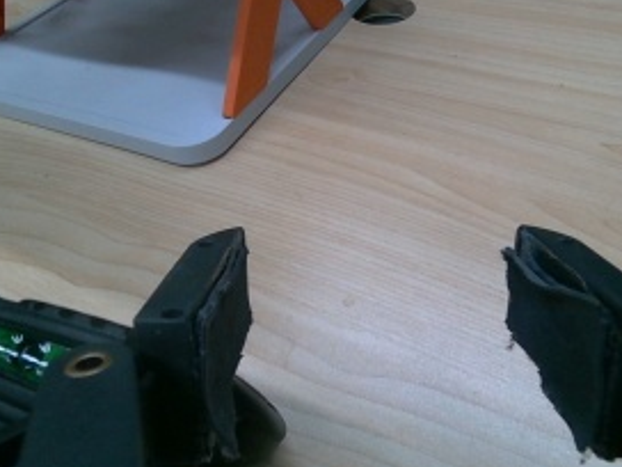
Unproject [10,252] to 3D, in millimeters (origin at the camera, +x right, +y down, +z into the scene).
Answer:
(-146, 9, 249)

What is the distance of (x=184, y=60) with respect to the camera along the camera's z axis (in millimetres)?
331

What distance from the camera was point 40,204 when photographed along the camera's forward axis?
270 millimetres

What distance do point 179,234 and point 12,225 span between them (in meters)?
0.092

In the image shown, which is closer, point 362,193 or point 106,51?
point 362,193

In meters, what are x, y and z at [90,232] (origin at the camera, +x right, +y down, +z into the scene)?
(-0.109, -0.001, 0.252)

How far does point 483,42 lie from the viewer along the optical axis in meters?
0.326

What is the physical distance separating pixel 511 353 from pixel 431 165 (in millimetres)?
108

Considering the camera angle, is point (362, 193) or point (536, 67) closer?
point (362, 193)

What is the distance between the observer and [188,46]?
1.125 ft

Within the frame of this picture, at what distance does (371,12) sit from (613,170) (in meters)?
0.216

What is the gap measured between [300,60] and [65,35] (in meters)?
0.190

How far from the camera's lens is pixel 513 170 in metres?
0.245

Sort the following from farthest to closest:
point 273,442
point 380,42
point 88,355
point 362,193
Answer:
point 380,42 > point 362,193 > point 273,442 > point 88,355

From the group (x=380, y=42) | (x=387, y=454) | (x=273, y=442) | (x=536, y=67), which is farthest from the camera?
(x=380, y=42)

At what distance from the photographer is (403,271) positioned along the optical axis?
0.214 m

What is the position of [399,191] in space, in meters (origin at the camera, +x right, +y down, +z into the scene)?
(0.044, -0.021, 0.246)

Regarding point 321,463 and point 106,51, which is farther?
point 106,51

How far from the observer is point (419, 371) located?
0.184 m

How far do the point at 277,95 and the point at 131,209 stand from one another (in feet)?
0.371

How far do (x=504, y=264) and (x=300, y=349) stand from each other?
0.094 metres

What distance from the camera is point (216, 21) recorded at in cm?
36.2

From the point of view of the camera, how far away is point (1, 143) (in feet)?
1.025
